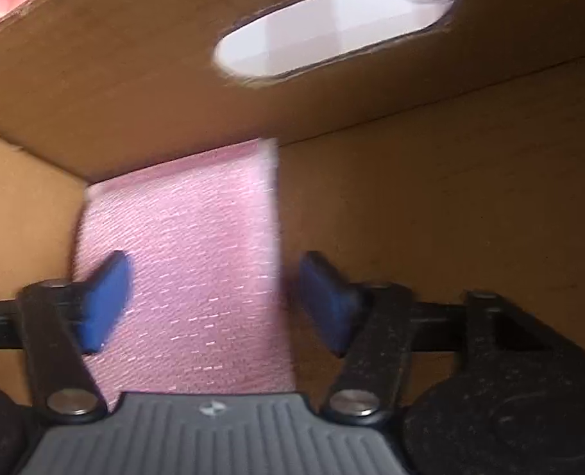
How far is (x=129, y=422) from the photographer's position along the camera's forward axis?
0.056 meters

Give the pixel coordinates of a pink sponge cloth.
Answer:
(194, 233)

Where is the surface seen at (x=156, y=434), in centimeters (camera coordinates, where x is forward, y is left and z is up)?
(5.5, 1.6, -2.6)

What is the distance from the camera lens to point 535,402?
0.062 m

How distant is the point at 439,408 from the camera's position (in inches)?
2.46

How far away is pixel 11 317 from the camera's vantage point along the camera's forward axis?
78 millimetres

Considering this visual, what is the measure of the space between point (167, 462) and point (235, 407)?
0.013m

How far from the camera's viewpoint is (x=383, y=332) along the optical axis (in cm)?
8.2

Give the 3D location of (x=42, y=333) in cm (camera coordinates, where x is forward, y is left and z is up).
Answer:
(7.3, 4.2, -1.8)

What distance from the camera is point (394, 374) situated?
0.232 ft

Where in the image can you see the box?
(143, 15)

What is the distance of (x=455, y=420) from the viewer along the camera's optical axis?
0.198ft

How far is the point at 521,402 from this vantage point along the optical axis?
0.062 m
